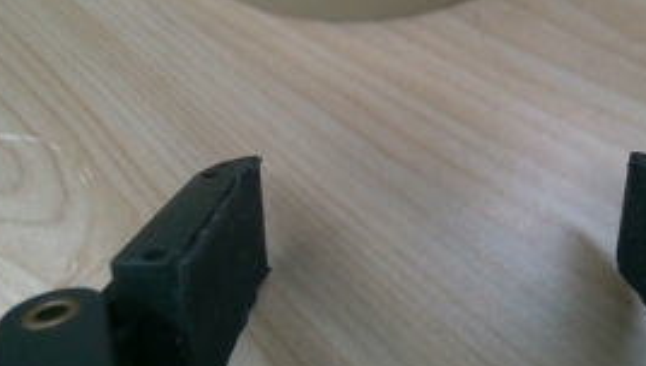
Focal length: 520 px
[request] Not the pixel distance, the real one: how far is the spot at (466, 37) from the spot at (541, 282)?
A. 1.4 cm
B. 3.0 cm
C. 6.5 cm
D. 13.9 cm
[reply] C
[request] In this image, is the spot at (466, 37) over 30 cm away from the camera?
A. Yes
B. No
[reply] B
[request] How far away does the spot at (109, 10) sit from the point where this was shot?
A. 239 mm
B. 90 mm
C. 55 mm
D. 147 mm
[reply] D
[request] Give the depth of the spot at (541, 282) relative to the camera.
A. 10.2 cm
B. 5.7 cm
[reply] A
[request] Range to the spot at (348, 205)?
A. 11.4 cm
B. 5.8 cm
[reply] A
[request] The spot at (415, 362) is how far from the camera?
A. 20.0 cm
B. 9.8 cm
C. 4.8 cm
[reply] B
